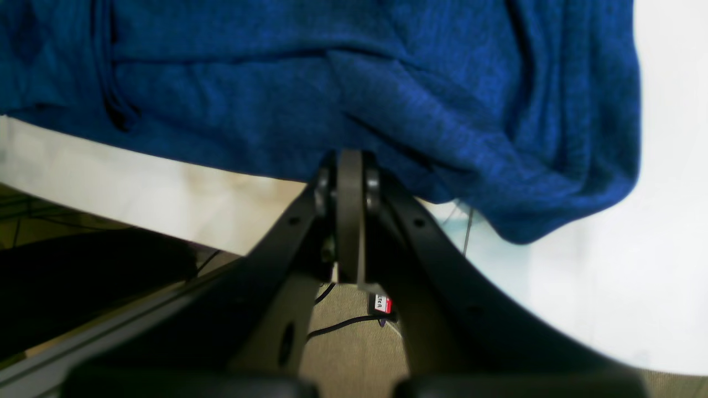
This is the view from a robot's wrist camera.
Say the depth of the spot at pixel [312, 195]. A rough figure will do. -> roughly 4 inches
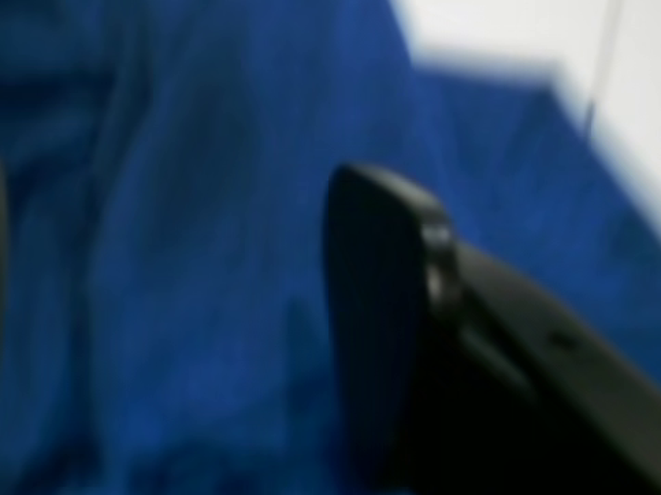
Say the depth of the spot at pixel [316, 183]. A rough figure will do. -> roughly 9 inches
